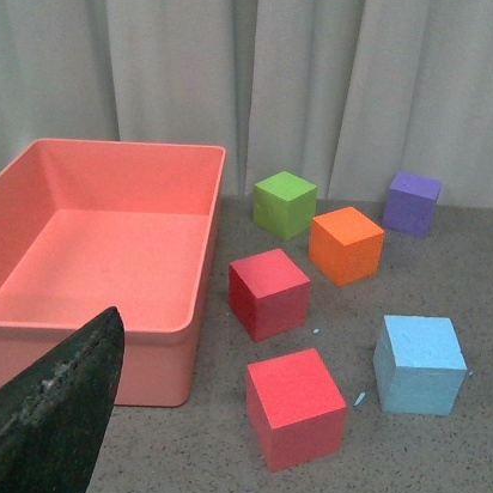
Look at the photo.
If an ultrasonic sensor beside the lens pinged both, which echo would return last: the orange cube at pixel x=346, y=241 or the pink cube at pixel x=296, y=405?
the orange cube
Suppose the orange cube at pixel x=346, y=241 and the pink cube at pixel x=296, y=405 were aligned directly in front of the lens, one behind the other. Which would hide the other, the pink cube at pixel x=296, y=405 or the orange cube at pixel x=346, y=241?
the pink cube
Which of the blue block at pixel x=418, y=360 or the pink cube at pixel x=296, y=405 would come nearer the other if slid leftward in the camera's view?
the blue block
Which direction, right or left, would you tug the orange cube at pixel x=346, y=241 to get it nearer the middle of the image?
left
To grab the pink cube at pixel x=296, y=405 from the side while staying clear of the blue block at pixel x=418, y=360, approach from its right or left side, camera's view?
left
